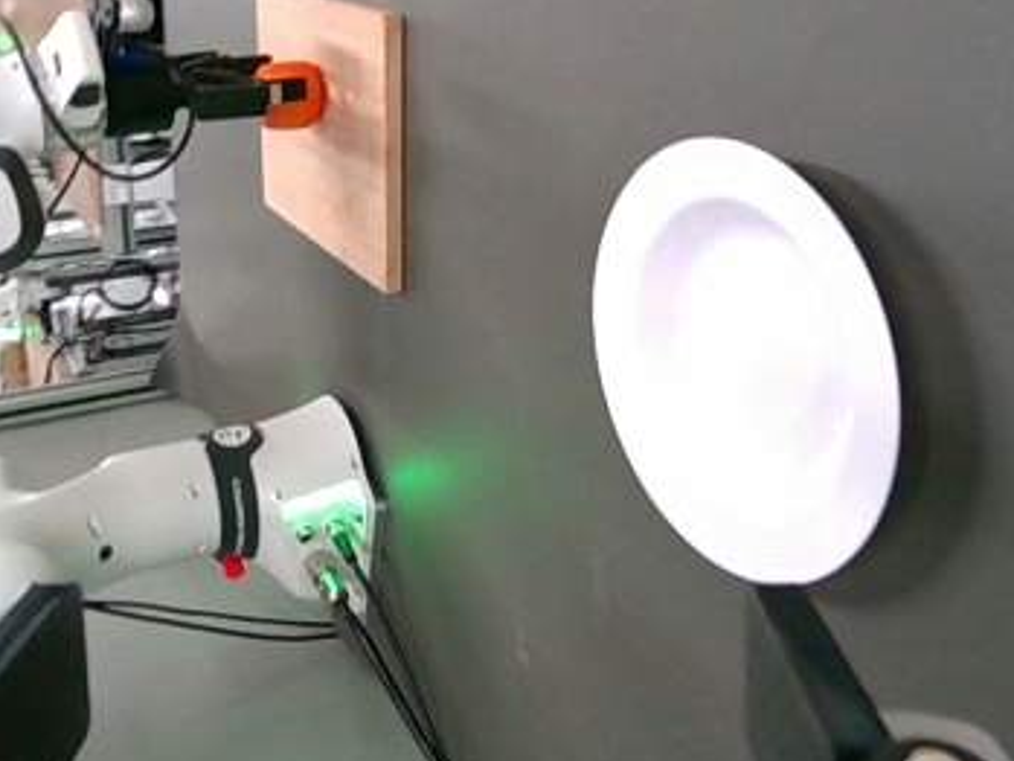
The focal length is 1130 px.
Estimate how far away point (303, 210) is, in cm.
112.9
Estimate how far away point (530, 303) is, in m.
0.78
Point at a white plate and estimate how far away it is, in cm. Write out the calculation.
Position in the image: (745, 358)
Edge pixels: (667, 150), (825, 572)
Size in the image = √((825 − 667)² + (572 − 150)²) = 451 px
Real size ≈ 21.3 cm
Depth = focal length × real size / size in the image = 1130 × 21.3 / 451 = 53.4 cm
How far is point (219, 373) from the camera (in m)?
1.55
